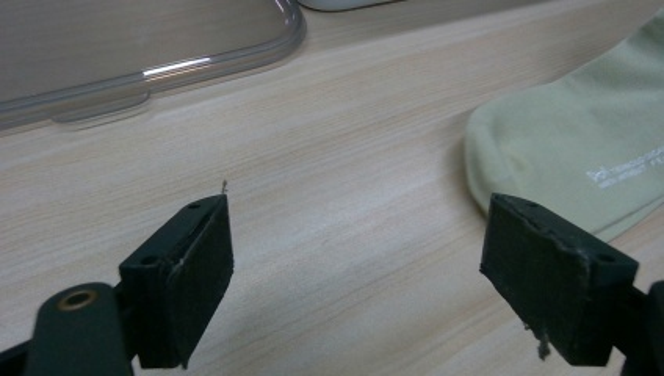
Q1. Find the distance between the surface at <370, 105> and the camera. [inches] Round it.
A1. 10 in

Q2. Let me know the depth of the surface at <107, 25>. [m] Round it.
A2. 0.24 m

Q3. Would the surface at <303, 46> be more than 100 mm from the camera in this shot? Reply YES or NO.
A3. YES

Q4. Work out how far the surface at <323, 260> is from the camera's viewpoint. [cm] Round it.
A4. 19 cm

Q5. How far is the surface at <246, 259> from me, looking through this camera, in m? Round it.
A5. 0.18 m

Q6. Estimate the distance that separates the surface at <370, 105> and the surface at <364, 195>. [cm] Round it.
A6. 7 cm

